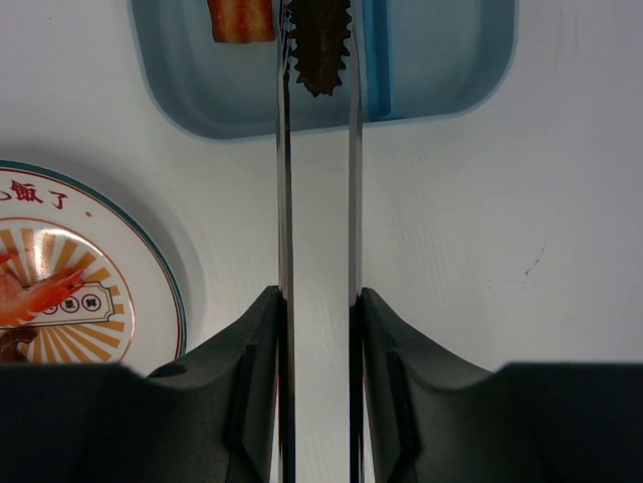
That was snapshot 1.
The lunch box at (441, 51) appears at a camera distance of twenty-three centimetres.
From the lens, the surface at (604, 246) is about twenty-eight centimetres away.
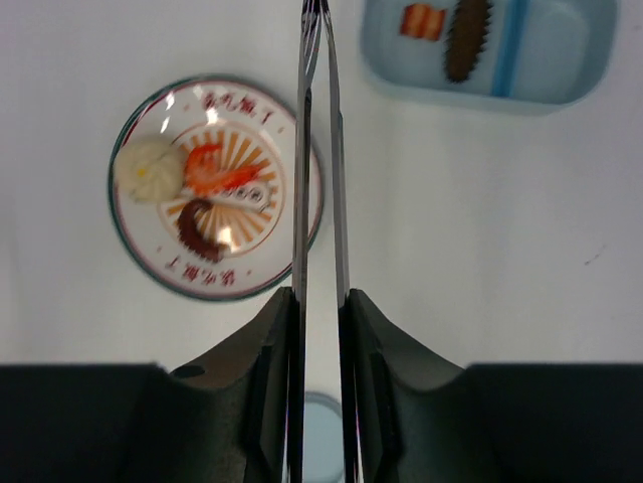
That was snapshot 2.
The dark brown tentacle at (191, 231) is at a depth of thirty-seven centimetres.
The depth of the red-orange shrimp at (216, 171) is thirty-six centimetres.
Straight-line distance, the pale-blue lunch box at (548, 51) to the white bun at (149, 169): thirty-five centimetres.
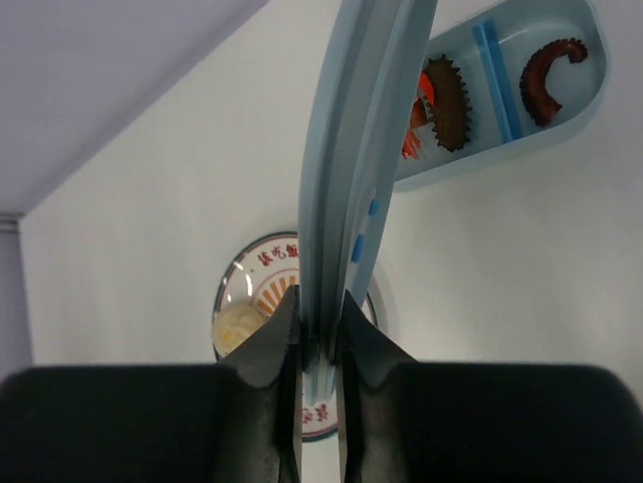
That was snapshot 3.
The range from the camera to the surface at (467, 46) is thirty centimetres.
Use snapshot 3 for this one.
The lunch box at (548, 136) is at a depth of twenty-seven centimetres.
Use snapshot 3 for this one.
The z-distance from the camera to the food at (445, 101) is thirty centimetres.
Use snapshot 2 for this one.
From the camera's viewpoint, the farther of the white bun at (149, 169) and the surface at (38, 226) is the surface at (38, 226).
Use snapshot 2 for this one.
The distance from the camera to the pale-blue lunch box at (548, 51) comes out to thirty-two centimetres.
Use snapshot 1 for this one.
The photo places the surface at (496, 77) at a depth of twenty-one centimetres.
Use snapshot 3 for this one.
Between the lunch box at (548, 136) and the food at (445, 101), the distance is eight centimetres.
